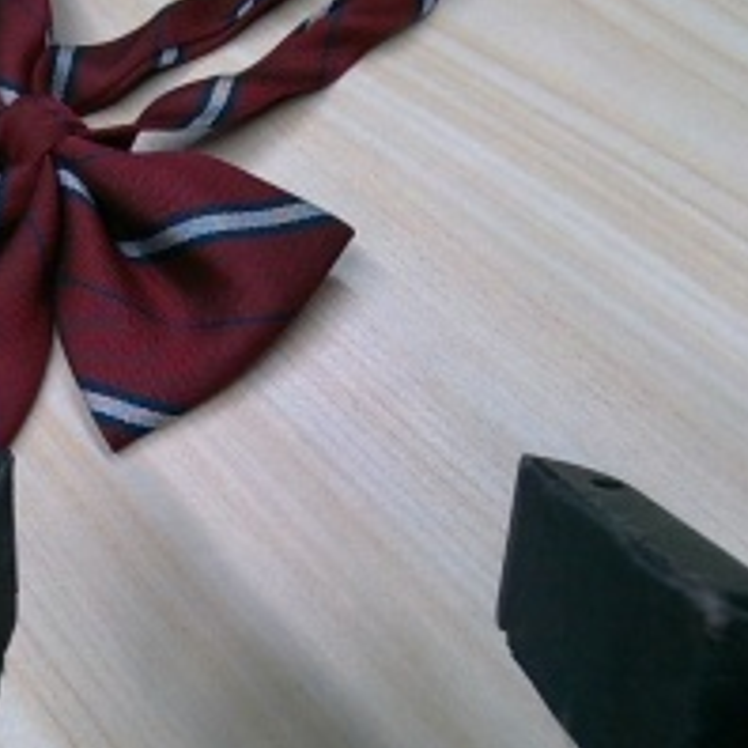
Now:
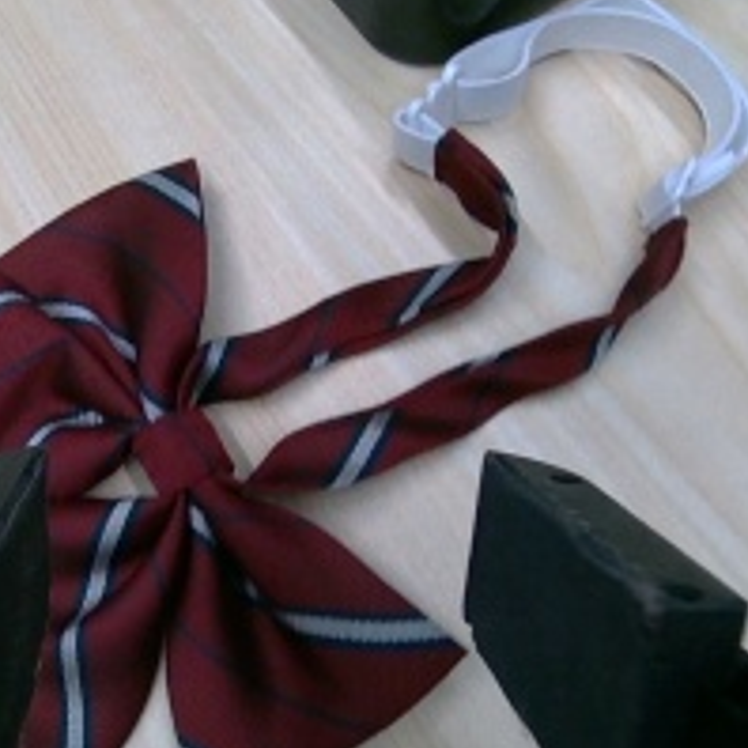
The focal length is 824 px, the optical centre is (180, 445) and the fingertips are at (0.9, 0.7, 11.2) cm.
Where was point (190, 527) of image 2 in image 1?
[62, 186]
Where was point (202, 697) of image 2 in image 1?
[101, 338]
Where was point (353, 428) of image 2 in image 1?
[206, 87]
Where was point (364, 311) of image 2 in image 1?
[200, 15]
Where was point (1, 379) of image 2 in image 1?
out of view
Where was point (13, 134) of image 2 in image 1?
out of view
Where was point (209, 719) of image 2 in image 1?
[114, 359]
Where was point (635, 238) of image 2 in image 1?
out of view
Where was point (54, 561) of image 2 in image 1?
out of view
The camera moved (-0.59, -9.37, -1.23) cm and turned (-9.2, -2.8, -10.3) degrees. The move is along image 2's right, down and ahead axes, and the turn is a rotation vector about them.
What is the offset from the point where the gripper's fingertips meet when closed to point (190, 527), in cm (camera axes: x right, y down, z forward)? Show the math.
Same point in image 1: (62, 186)
Lens distortion: small
Without the rotation = (62, 186) rotated by (9.2, 2.8, 10.3) degrees = (160, 19)
Parallax in y = 19 - 527 = -508 px
Pixels from centre = 19 - 445 = -426 px
Depth = (focal length × move down - pixels from centre × move ahead) / parallax = (824 × (-9.37) - (-426) × (-1.23)) / (-508) = (-7720.88 - 523.98) / (-508) = -8244.86 / (-508) = 16.2 cm
Right of the camera = (x - centre x) × depth / focal length = (190 - 180) × 16.2 / 824 = 0.2 cm
Down from the camera = (y - centre y) × depth / focal length = (527 - 445) × 16.2 / 824 = 1.6 cm
From the fingertips = (right, down, depth) - fingertips = (0.2, 1.6, 16.2) - (0.9, 0.7, 11.2) = (-0.7, 0.9, 5.0) cm
Is that point where the fingertips would close? no
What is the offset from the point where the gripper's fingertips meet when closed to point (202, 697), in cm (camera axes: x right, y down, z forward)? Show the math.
Same point in image 1: (101, 338)
Lens distortion: small
Without the rotation = (101, 338) rotated by (9.2, 2.8, 10.3) degrees = (172, 191)
Parallax in y = 191 - 697 = -506 px
Pixels from centre = 191 - 445 = -254 px
Depth = (focal length × move down - pixels from centre × move ahead) / parallax = (824 × (-9.37) - (-254) × (-1.23)) / (-506) = (-7720.88 - 312.42) / (-506) = -8033.3 / (-506) = 15.9 cm
Right of the camera = (x - centre x) × depth / focal length = (202 - 180) × 15.9 / 824 = 0.4 cm
Down from the camera = (y - centre y) × depth / focal length = (697 - 445) × 15.9 / 824 = 4.9 cm
From the fingertips = (right, down, depth) - fingertips = (0.4, 4.9, 15.9) - (0.9, 0.7, 11.2) = (-0.5, 4.2, 4.7) cm
Is that point where the fingertips would close? no
